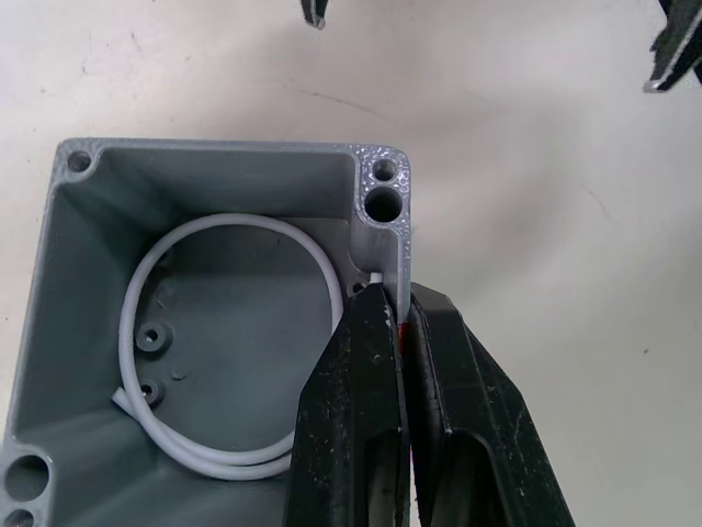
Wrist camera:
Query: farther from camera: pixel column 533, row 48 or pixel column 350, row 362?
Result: Pixel column 533, row 48 lies farther out.
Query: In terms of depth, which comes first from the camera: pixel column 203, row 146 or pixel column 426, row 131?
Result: Pixel column 203, row 146.
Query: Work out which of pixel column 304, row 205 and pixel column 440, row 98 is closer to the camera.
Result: Pixel column 304, row 205, I think.
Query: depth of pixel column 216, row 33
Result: Depth: 14.2 cm.
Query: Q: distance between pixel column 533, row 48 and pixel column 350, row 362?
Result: The distance is about 14.2 cm.
